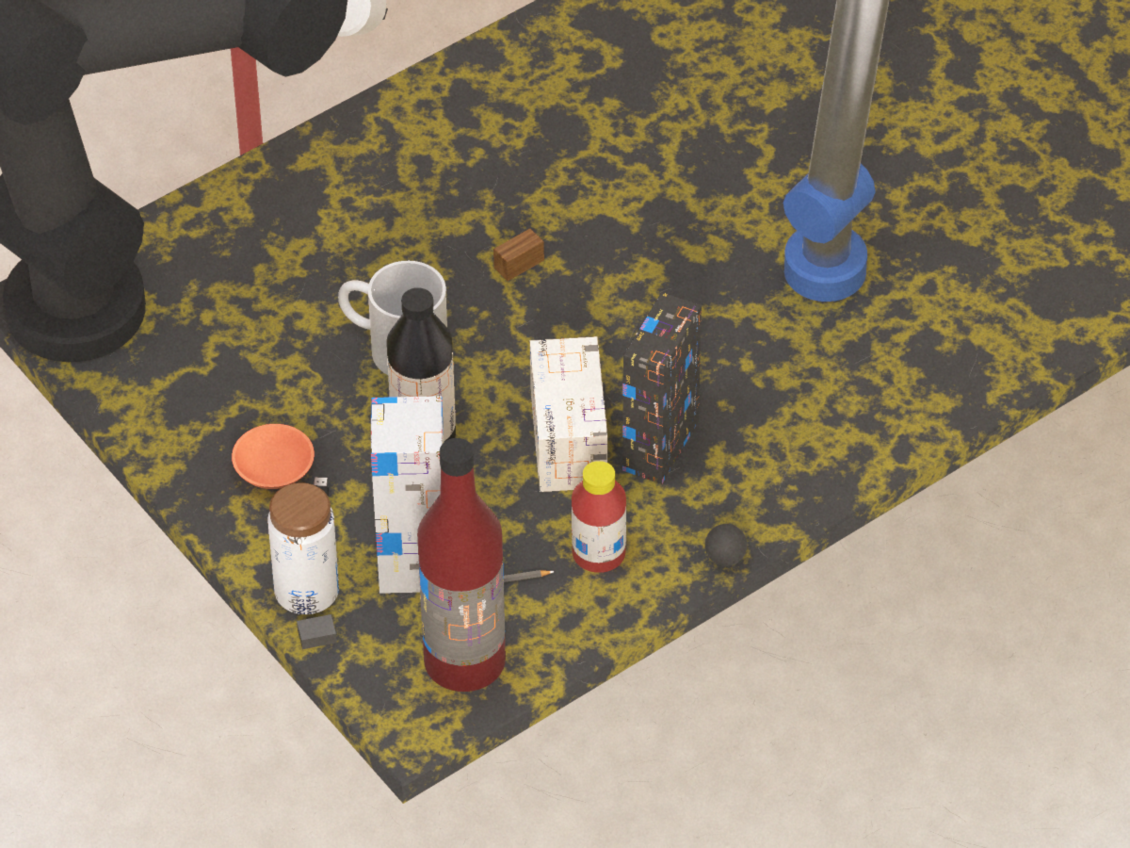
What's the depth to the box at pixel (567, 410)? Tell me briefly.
That's 4.19 m.

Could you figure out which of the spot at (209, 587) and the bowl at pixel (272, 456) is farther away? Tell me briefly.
Looks like the spot at (209, 587).

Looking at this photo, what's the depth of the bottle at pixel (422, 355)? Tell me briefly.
Close to 4.15 m.

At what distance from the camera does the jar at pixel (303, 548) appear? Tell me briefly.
Looks like 4.05 m.

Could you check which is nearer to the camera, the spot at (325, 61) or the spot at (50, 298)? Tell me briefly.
I'd say the spot at (50, 298).

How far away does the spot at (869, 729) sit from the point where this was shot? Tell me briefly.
4.80 m.

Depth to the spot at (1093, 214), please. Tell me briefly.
4.46 m.

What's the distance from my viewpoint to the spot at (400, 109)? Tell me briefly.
4.56 m, roughly.

